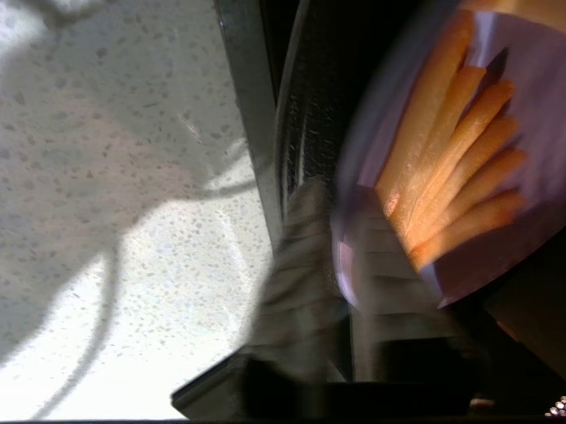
Quick one: how much further out is the surface at column 151, row 265 than the surface at column 36, row 206? (Unit: m)

0.059 meters.

Which of these two is further from the camera: the surface at column 24, row 358, the surface at column 23, row 212?

The surface at column 24, row 358.

Compare the surface at column 30, row 238 with the surface at column 87, row 325: which one is closer to the camera?

The surface at column 30, row 238.

If I drew a straight line from the surface at column 87, row 325 to the surface at column 151, row 265, how long would it be? (Unit: m)

0.053 meters.

I'd like the distance from the camera to the surface at column 22, row 311. (Unit: m)

0.202 meters.

If you measured straight from the surface at column 22, row 311 to the surface at column 30, row 238 with a ruler, what would you get? (Unit: m)

0.050 meters.

